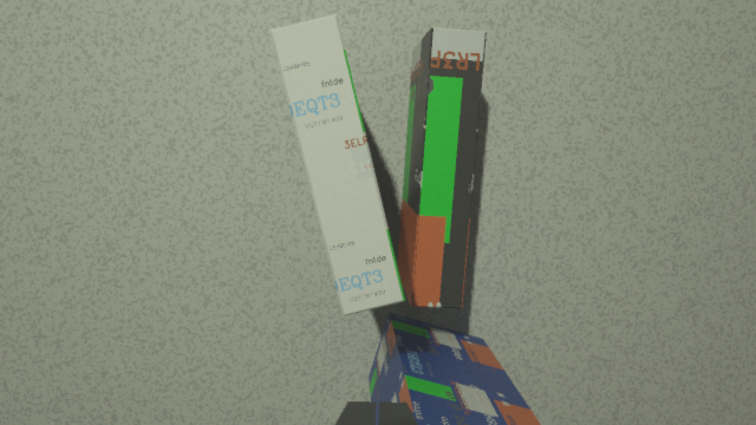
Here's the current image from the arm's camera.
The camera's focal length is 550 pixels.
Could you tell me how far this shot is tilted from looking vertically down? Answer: 9°
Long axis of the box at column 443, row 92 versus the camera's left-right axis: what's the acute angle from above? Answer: 86°
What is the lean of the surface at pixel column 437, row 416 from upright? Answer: 0°
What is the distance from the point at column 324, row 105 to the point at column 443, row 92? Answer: 9 centimetres
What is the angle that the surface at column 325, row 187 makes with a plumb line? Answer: 90°
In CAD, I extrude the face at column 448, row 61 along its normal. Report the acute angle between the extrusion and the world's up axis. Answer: 0°
